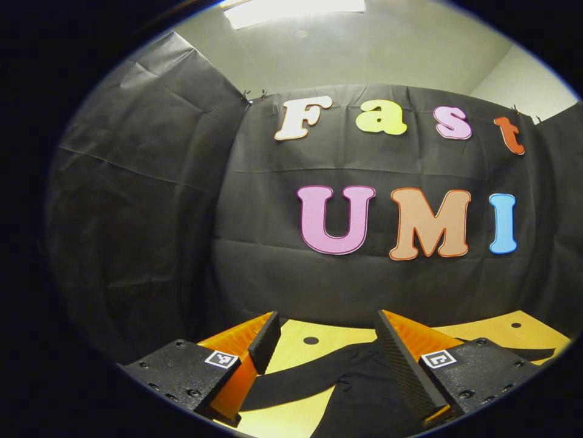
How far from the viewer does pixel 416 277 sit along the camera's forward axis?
21.80 inches

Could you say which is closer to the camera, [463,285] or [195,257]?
[463,285]

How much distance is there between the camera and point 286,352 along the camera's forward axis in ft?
1.441

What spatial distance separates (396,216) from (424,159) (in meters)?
0.306

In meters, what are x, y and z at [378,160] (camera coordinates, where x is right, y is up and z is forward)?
(0.337, 0.270, 0.674)

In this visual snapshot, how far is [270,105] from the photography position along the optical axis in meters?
0.999

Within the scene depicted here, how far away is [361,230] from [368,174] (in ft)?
0.829

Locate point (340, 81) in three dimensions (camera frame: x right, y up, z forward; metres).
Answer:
(0.254, 1.009, 0.905)

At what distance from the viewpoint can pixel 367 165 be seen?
689mm

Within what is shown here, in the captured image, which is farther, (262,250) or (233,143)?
(233,143)

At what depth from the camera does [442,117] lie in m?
0.574

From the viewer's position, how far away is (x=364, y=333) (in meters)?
0.540

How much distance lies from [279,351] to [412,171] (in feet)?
2.797

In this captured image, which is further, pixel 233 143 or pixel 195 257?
pixel 233 143

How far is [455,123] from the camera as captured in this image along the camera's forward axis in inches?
21.34

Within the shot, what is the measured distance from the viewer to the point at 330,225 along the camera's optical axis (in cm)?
71.0

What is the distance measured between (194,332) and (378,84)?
1640 mm

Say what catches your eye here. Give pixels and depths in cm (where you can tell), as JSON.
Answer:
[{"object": "wooden table", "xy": [300, 350], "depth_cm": 45.3}, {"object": "black long-sleeved garment", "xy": [354, 389]}]
